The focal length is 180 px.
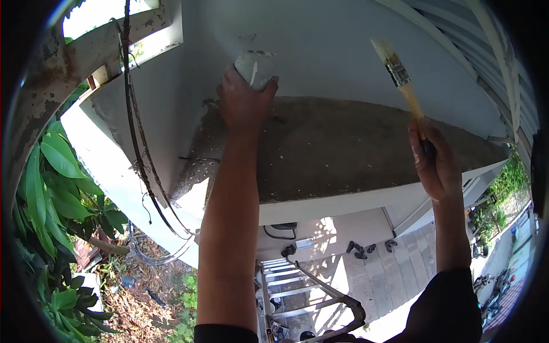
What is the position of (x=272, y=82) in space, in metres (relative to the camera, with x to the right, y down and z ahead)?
(-0.008, -0.192, 0.334)

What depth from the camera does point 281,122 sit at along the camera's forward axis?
450 mm

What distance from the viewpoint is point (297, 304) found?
226.0 centimetres

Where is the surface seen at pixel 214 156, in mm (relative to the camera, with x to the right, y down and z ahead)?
(-133, -37, 362)

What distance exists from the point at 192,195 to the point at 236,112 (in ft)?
0.556

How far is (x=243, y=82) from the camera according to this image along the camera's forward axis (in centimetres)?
30.2

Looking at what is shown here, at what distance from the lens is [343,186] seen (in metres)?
0.325

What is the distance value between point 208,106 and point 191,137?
162 mm

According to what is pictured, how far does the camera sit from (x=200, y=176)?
1.065ft

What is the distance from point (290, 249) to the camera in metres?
2.758

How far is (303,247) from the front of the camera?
2.867 meters

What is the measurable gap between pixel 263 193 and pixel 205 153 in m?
0.166

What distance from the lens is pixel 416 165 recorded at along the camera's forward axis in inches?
7.87

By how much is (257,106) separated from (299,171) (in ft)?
0.492

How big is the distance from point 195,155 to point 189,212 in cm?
13.7

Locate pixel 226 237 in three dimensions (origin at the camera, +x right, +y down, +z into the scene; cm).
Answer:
(-6.2, 7.9, 20.3)

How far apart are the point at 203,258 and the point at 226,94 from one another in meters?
0.280

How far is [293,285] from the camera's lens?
7.955ft
